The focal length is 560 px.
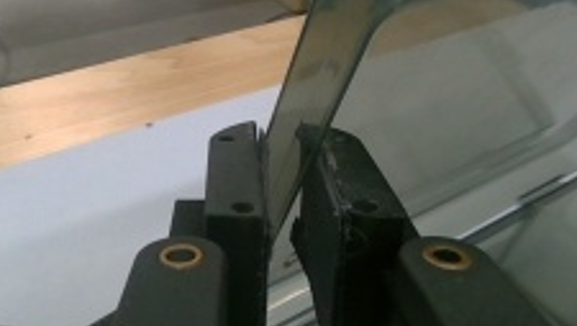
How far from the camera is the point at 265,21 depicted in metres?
1.94

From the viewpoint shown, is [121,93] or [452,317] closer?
[452,317]

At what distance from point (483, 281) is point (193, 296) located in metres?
0.04

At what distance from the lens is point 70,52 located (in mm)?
1644

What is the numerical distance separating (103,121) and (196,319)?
0.973ft

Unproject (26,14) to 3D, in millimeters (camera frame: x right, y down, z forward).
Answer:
(-882, -503, 1785)

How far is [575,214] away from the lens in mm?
251

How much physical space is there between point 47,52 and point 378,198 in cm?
175.2

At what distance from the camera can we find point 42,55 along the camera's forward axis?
161.7 centimetres

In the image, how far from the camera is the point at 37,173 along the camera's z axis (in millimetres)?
264

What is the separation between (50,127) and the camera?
1.064 ft

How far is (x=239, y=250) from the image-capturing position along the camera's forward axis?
81mm

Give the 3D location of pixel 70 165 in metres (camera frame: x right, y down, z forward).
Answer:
(-0.111, 0.001, 0.272)

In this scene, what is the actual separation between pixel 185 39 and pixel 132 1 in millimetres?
327

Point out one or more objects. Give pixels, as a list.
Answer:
- lid (511, 50)

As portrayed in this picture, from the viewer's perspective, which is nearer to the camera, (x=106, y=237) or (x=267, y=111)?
(x=106, y=237)

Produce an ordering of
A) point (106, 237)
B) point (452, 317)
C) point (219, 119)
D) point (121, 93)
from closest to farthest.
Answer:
point (452, 317) → point (106, 237) → point (219, 119) → point (121, 93)

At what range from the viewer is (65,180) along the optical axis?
10.37 inches
